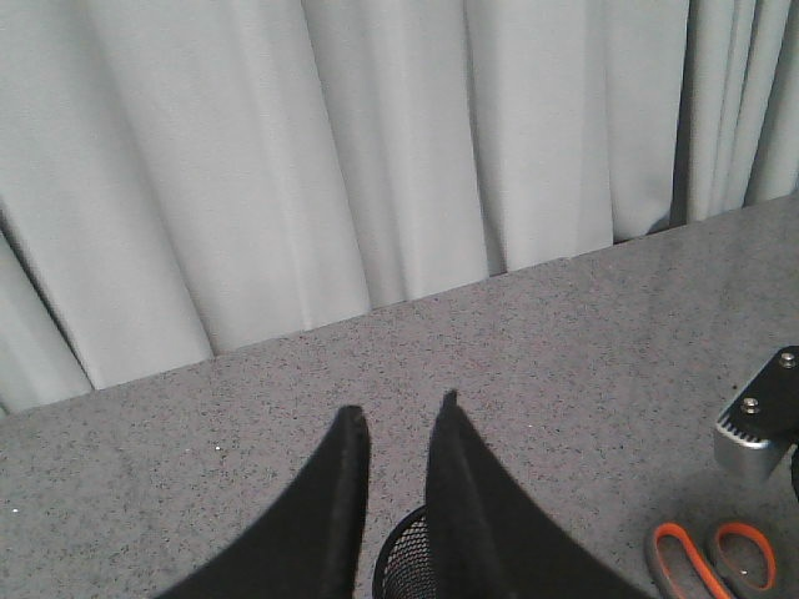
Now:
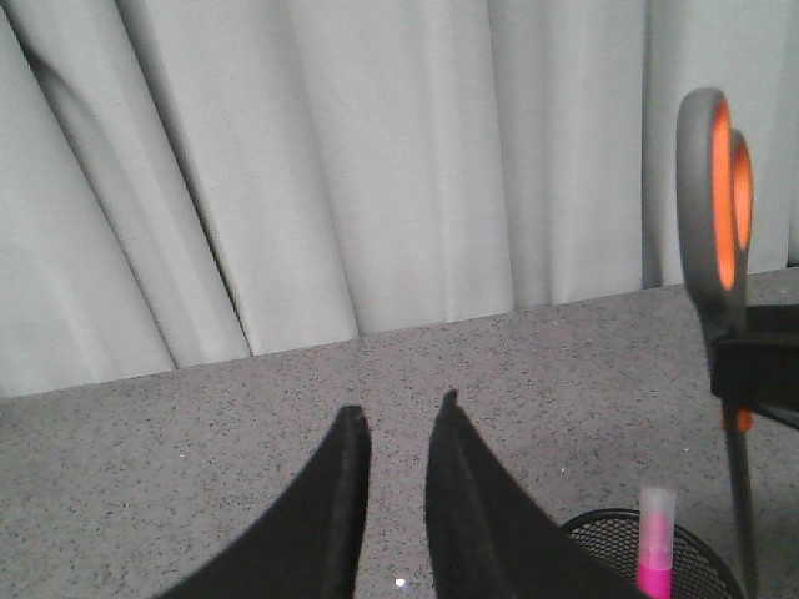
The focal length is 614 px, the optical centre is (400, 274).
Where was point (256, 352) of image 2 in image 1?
[98, 386]
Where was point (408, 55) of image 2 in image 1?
[228, 63]
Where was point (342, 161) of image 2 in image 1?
[172, 175]
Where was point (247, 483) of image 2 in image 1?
[90, 528]
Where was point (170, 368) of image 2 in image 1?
[1, 415]
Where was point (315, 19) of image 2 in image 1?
[120, 28]
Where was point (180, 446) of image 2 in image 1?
[10, 500]
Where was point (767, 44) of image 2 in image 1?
[569, 41]
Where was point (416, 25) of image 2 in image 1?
[230, 32]
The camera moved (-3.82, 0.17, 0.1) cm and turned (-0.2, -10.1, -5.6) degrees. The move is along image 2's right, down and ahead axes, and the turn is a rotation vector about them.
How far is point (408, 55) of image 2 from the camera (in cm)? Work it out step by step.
Match in image 1: (228, 63)
Lens distortion: small
With the camera's turn undone = (228, 63) rotated by (0.2, 10.1, 5.6) degrees = (361, 57)
Parallax in x = 361 - 408 = -47 px
Pixels from centre = 361 - 400 = -39 px
Depth = (focal length · move right - pixels from centre · move ahead) / parallax = (614 · (-3.82) - (-39) · 0.1) / (-47) = (-2345.48 - (-3.9)) / (-47) = -2341.58 / (-47) = 49.8 cm
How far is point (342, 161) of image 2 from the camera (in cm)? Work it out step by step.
Match in image 1: (172, 175)
Lens distortion: small
With the camera's turn undone = (172, 175) rotated by (0.2, 10.1, 5.6) degrees = (299, 162)
Parallax in x = 299 - 342 = -43 px
Pixels from centre = 299 - 400 = -101 px
Depth = (focal length · move right - pixels from centre · move ahead) / parallax = (614 · (-3.82) - (-101) · 0.1) / (-43) = (-2345.48 - (-10.1)) / (-43) = -2335.38 / (-43) = 54.3 cm
